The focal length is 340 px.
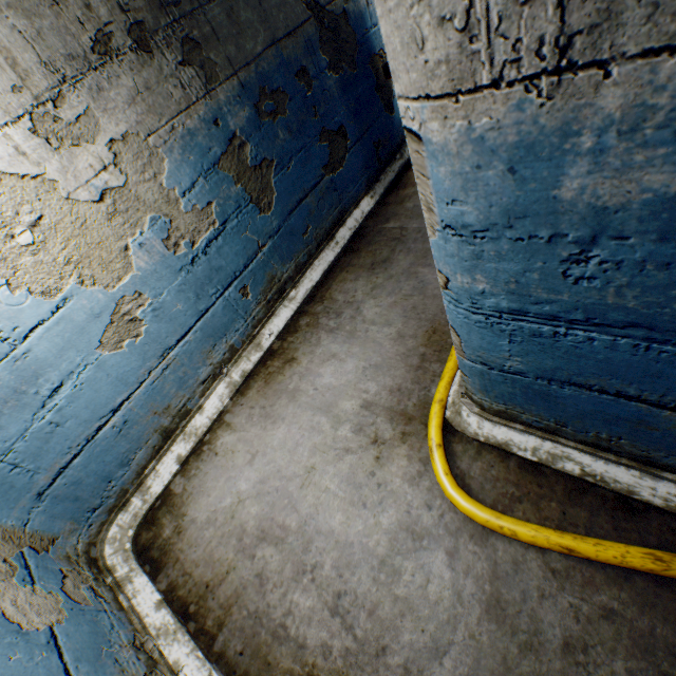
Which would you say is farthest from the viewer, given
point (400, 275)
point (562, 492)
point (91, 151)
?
point (400, 275)

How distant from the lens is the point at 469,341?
51.2 inches

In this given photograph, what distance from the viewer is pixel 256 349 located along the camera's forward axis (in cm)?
280

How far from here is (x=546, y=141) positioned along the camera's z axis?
25.5 inches

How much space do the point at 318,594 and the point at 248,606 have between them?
1.28ft

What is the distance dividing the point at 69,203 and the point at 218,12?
1.51m

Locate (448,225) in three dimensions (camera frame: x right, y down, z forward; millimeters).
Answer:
(303, -309, 928)

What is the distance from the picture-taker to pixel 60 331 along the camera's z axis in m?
1.80

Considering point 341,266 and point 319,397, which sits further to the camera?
point 341,266

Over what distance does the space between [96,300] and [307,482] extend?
1.59 metres

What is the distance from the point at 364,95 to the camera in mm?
3287

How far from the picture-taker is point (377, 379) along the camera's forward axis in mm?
2268

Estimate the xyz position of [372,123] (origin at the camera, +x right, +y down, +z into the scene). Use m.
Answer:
(0.35, -2.20, 3.46)

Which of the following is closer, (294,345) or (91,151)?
(91,151)

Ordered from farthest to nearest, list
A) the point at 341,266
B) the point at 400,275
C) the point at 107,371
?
the point at 341,266 > the point at 400,275 > the point at 107,371

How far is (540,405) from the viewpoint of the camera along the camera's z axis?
1378 millimetres

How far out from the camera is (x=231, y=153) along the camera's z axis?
7.70ft

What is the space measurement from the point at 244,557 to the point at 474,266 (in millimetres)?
1922

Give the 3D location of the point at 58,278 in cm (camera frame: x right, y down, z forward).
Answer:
(-144, -31, 175)

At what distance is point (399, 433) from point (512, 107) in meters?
1.67

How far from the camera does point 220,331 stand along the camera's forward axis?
8.41 feet

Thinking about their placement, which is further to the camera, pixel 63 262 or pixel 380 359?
pixel 380 359

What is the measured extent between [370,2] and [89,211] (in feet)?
10.4
